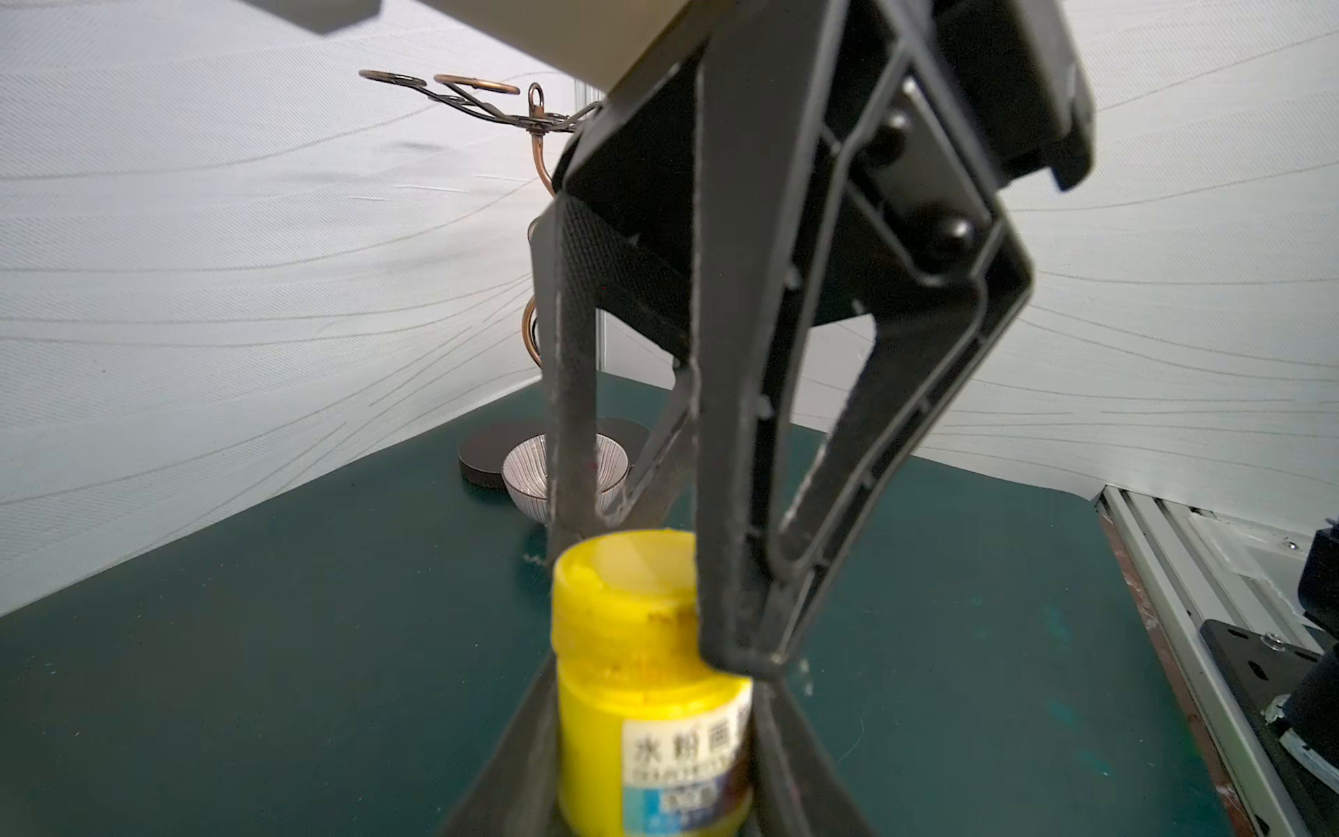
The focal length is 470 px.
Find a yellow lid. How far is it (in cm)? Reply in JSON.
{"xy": [623, 588], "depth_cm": 7.3}
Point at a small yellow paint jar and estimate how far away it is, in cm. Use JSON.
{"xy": [651, 725], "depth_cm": 6.7}
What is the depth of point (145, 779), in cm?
24.1
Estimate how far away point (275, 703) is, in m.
0.278
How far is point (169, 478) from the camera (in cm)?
39.1
